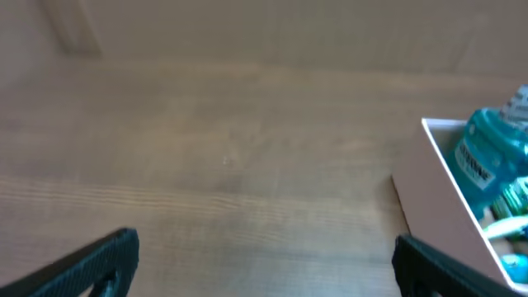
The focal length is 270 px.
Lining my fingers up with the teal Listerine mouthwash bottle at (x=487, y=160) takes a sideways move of 0.219 m right.
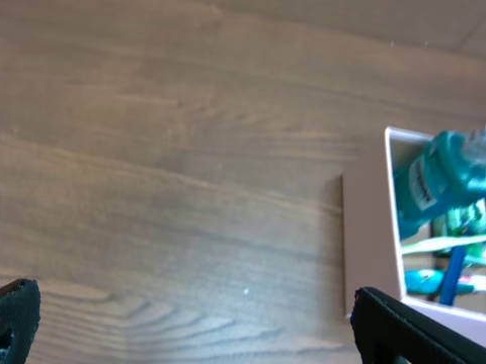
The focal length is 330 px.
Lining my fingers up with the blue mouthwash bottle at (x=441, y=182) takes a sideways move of 0.235 m right.
